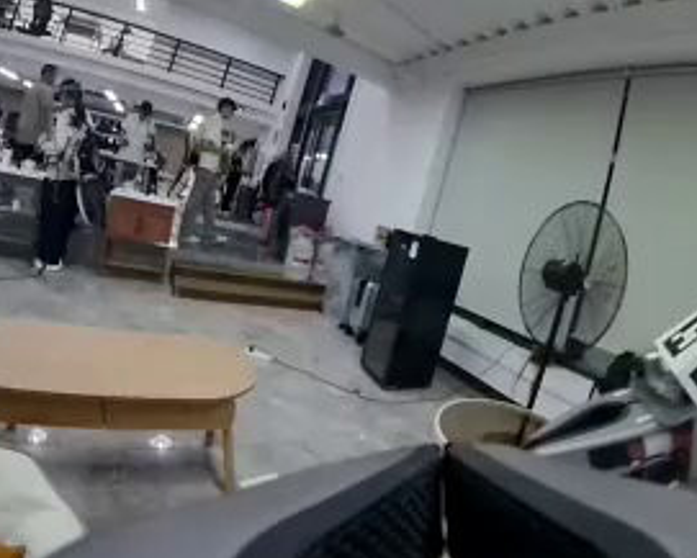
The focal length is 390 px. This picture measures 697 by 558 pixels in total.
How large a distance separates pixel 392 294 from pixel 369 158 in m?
2.749

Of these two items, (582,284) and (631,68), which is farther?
(631,68)

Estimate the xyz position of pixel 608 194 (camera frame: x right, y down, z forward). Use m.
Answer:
(1.741, -0.575, 2.205)

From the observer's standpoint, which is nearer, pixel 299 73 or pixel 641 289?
pixel 641 289

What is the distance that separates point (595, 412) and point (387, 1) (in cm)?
356.1

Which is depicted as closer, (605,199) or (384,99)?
(605,199)

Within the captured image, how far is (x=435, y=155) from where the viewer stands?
3.668 m

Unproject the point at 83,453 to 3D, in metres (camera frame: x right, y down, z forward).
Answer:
(-1.025, 0.660, 1.325)

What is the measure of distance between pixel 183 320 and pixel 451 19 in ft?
10.804

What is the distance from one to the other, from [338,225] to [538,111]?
10.241 ft

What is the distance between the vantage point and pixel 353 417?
208.7 centimetres

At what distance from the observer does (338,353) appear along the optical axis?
2.952 meters

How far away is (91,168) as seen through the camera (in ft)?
10.139

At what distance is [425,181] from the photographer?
372.5cm

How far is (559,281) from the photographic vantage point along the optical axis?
1.710m

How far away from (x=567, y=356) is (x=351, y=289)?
189.5 cm

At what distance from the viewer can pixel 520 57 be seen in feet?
8.666

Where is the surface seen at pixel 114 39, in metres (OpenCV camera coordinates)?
(-4.927, -4.692, 6.719)

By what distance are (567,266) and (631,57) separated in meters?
1.675

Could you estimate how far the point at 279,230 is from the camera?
15.731 feet

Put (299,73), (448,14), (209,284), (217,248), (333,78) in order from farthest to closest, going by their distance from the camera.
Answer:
(299,73) > (333,78) > (217,248) > (209,284) > (448,14)

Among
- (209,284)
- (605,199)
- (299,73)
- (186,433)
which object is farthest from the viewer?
(299,73)

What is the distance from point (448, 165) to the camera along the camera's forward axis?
3.698 meters
